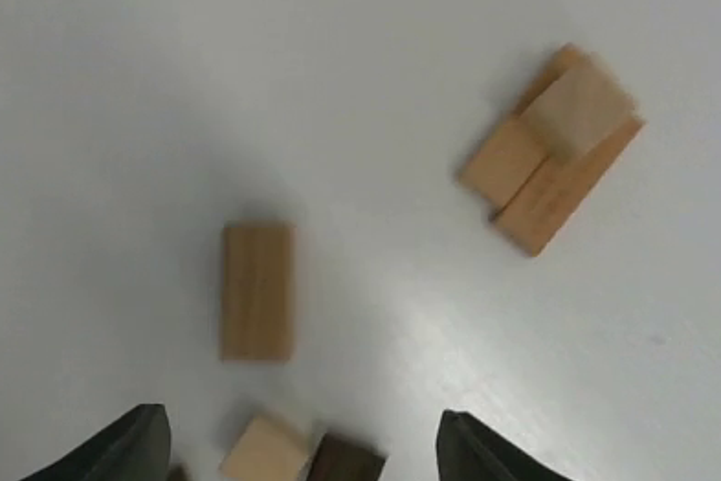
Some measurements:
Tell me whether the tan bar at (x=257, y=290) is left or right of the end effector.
left

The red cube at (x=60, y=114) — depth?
I don't see any red cube in this image.

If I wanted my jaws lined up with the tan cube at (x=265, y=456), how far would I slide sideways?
17 mm left

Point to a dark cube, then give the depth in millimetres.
(x=343, y=478), 320 mm

